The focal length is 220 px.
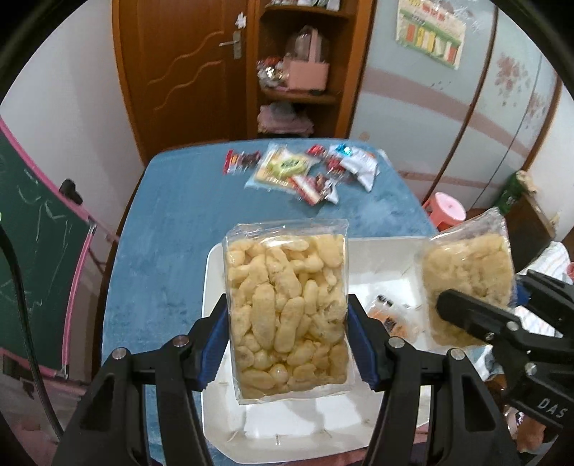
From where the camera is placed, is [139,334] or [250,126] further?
[250,126]

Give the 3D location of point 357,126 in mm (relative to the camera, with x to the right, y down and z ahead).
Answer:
(323, -518, 849)

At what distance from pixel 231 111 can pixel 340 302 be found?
1532 mm

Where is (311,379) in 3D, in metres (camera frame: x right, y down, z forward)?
(0.013, 0.070, 0.097)

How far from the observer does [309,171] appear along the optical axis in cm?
49.3

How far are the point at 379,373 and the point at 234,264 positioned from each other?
77 mm

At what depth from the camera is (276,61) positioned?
3.027 ft

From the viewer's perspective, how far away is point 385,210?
1.429 ft

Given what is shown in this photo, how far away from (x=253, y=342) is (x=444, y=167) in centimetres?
152.5

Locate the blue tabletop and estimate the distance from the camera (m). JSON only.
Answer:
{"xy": [161, 251], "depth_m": 0.342}

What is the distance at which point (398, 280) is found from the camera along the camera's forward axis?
1.104ft

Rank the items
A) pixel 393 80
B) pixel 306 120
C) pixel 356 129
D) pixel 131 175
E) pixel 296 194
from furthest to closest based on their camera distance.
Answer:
pixel 131 175 → pixel 306 120 → pixel 356 129 → pixel 393 80 → pixel 296 194

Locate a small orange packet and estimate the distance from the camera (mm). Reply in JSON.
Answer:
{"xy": [391, 319], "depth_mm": 261}

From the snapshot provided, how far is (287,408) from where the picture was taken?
21.9 centimetres

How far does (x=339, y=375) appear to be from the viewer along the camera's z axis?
9.9cm

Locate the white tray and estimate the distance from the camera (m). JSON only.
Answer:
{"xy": [224, 412], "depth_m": 0.194}

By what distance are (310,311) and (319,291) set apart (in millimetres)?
11

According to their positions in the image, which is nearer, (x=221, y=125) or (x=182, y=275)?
(x=182, y=275)

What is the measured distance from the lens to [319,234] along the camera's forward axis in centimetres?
10.8

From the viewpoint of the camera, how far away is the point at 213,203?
1.358 ft
